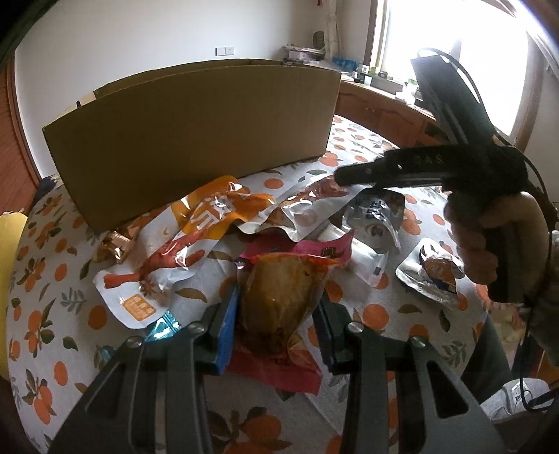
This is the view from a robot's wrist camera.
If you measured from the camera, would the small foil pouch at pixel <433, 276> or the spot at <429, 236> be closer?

The small foil pouch at pixel <433, 276>

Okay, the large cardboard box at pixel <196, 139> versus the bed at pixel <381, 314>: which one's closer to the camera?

The bed

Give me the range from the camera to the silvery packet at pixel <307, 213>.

Approximately 0.174 m

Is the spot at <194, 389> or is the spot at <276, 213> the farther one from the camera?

The spot at <276, 213>

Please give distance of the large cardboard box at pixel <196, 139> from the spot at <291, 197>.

Approximately 0.100 m

